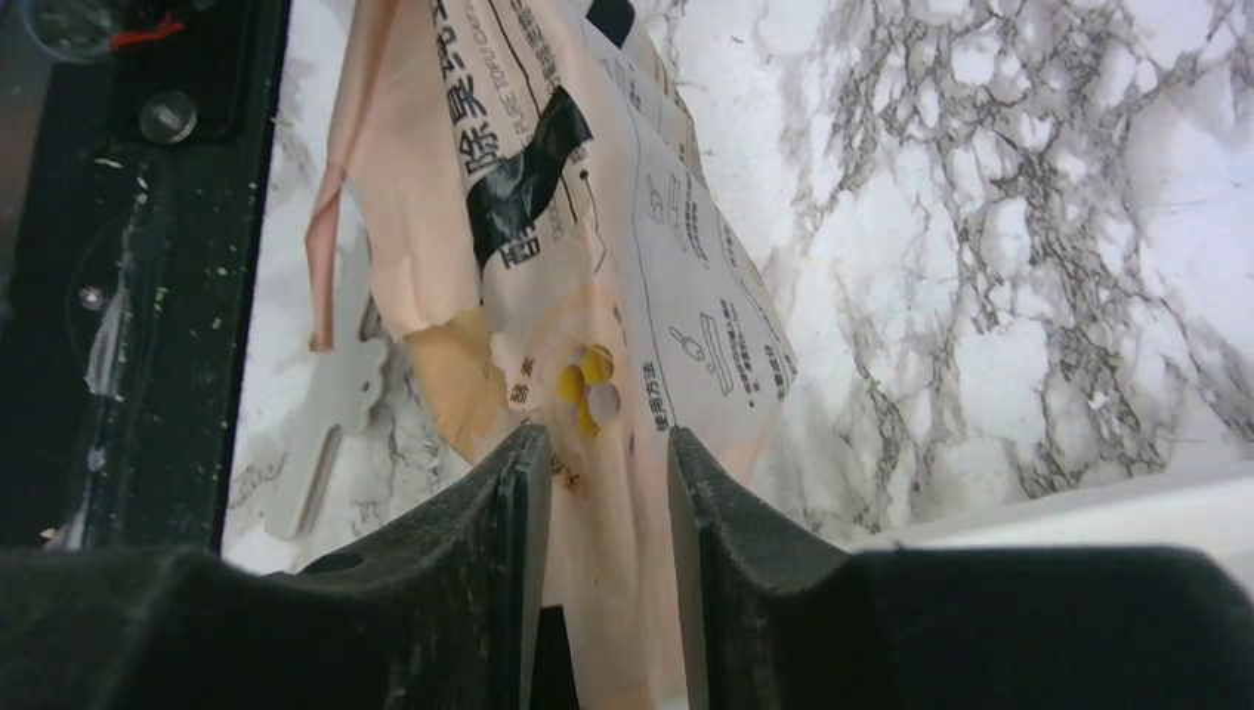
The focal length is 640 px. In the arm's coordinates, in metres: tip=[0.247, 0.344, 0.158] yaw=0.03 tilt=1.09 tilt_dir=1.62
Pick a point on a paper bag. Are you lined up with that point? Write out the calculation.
Paper bag: pixel (573, 302)
Spot straight below the gripper: (608, 440)
Gap right in the picture ≈ -0.008 m
Gap up in the picture ≈ 0.032 m
Picture right, in the arm's axes = (cos(yaw), sin(yaw)) = (cos(0.03), sin(0.03)) = (1.000, 0.030)
Picture up, in the arm's axes = (-sin(yaw), cos(yaw)) = (-0.030, 1.000)
Move = gap right · picture right + gap up · picture up = -0.008 · (1.000, 0.030) + 0.032 · (-0.030, 1.000) = (-0.009, 0.032) m
Target = tip + move = (0.247, 0.344) + (-0.009, 0.032) = (0.238, 0.376) m
Length of the move = √((-0.009)² + 0.032²) = 0.033 m
Lined up (within 0.02 m)? 0.033 ≥ 0.02, so no
